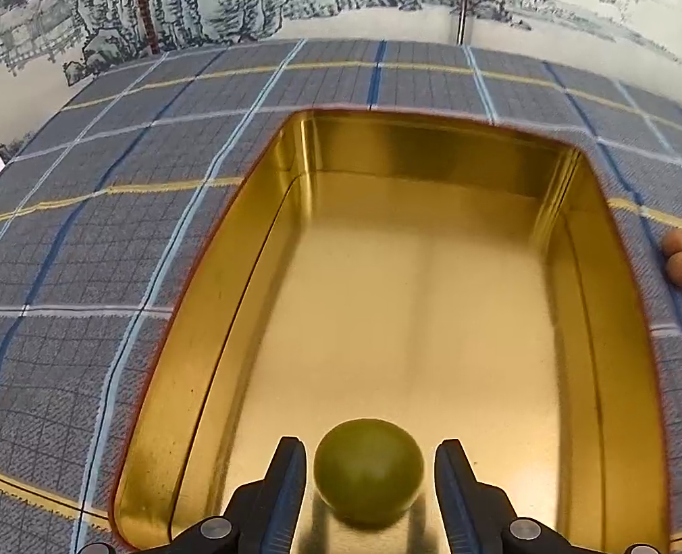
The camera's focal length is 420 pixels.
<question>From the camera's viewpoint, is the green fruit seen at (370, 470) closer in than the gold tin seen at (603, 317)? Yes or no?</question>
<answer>yes</answer>
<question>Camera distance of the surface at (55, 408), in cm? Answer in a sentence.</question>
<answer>The distance from the camera to the surface at (55, 408) is 16.9 cm.</answer>
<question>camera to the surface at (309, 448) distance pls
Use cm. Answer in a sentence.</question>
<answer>Measured from the camera, the surface at (309, 448) is 15.6 cm away.</answer>
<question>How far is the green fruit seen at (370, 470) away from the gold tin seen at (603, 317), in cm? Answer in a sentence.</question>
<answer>Measured in 3D, the distance from the green fruit seen at (370, 470) to the gold tin seen at (603, 317) is 13.4 cm.</answer>
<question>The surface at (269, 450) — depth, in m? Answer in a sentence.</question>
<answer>The distance from the camera to the surface at (269, 450) is 0.156 m.</answer>
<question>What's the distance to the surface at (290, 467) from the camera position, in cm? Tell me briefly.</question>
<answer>The surface at (290, 467) sits 9.8 cm from the camera.</answer>
